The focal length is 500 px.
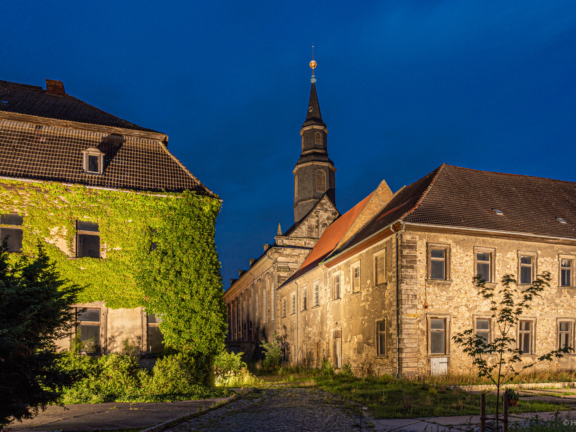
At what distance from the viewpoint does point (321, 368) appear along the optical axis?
25562 millimetres

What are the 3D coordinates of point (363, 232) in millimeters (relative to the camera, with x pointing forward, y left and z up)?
(24862, -3795, -816)

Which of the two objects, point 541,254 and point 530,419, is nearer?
point 530,419

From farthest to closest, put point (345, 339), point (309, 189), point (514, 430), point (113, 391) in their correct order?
point (309, 189), point (345, 339), point (113, 391), point (514, 430)

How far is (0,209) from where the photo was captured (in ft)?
56.5

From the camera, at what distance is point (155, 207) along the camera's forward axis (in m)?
18.6

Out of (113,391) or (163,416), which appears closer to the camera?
(163,416)

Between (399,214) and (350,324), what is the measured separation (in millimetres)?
5880

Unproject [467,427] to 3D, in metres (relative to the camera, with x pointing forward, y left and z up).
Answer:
(9.23, -3.36, -3.95)

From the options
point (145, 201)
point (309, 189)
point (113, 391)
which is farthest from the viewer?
point (309, 189)

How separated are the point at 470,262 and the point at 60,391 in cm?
1563

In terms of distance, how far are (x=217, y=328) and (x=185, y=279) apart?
2.13m

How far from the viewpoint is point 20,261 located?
8.92 metres

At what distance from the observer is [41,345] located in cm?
800

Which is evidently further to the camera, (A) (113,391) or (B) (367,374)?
(B) (367,374)

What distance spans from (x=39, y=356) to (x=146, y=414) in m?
4.64

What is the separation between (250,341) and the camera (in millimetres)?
36128

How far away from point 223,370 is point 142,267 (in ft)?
19.6

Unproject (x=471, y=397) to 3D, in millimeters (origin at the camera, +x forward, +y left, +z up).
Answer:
(13242, -4934, -4889)

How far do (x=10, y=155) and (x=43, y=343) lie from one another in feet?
40.4

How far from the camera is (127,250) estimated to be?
1797 centimetres

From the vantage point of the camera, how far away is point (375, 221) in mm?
24819

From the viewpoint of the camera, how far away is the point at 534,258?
67.0ft
